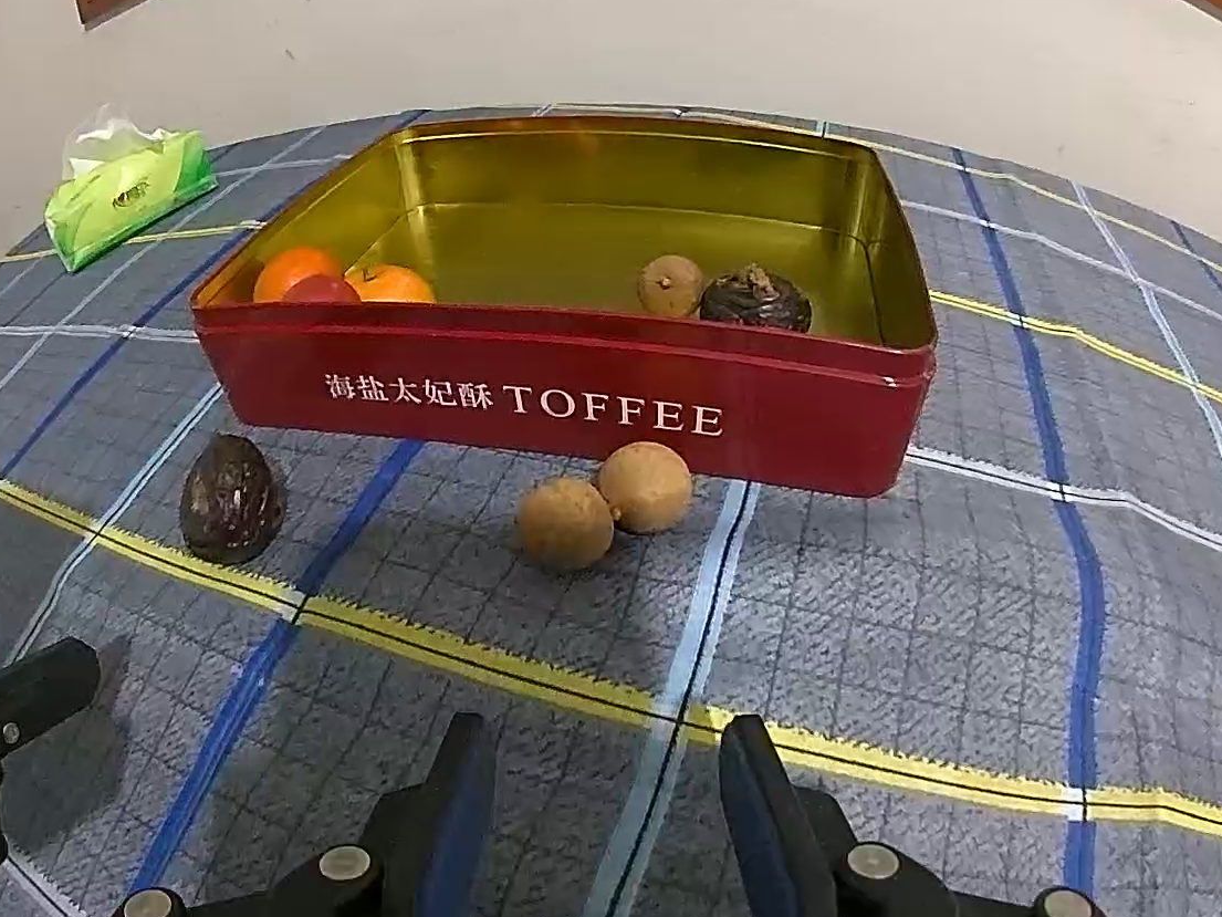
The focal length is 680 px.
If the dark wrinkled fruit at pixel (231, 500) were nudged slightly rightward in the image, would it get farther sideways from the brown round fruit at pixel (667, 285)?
no
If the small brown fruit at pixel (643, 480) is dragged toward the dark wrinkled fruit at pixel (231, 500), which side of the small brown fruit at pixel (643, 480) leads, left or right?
left
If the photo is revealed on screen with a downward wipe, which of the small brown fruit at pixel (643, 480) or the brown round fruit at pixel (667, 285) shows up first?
the brown round fruit
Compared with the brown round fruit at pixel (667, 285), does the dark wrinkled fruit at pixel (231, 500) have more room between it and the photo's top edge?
yes
